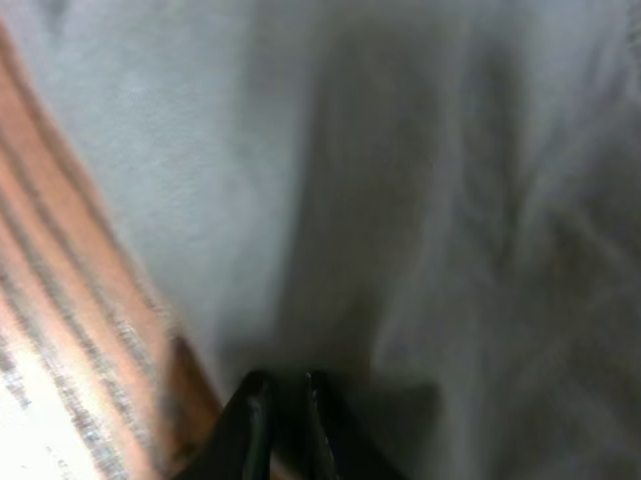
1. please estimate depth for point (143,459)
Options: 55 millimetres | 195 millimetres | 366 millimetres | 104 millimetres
104 millimetres
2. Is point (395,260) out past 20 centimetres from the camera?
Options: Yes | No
No
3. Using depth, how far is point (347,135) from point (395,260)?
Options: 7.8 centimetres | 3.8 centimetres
3.8 centimetres
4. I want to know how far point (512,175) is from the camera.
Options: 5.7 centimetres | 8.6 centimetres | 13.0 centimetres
13.0 centimetres
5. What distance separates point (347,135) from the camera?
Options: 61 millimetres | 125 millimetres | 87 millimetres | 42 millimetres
125 millimetres
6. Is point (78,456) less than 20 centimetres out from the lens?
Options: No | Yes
Yes
